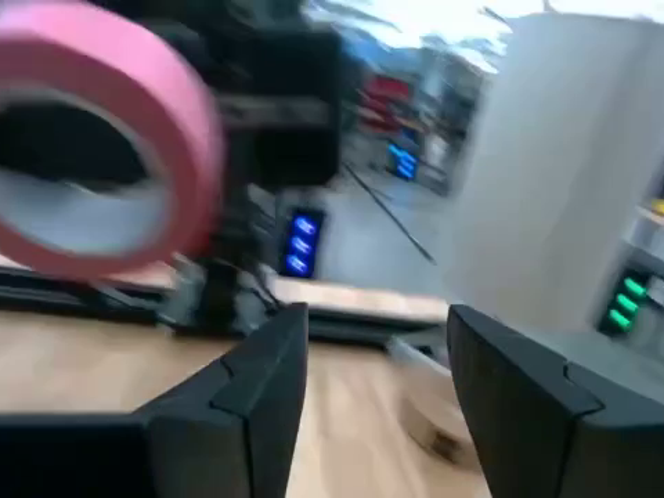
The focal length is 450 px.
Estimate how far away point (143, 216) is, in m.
0.113
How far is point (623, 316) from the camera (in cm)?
312.8
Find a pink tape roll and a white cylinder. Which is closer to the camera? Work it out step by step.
Pink tape roll: pixel (47, 50), depth: about 8.6 cm
White cylinder: pixel (570, 129), depth: about 32.8 cm
Comparison: 8.6 < 32.8
Closer to the camera: pink tape roll
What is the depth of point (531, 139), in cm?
34.9
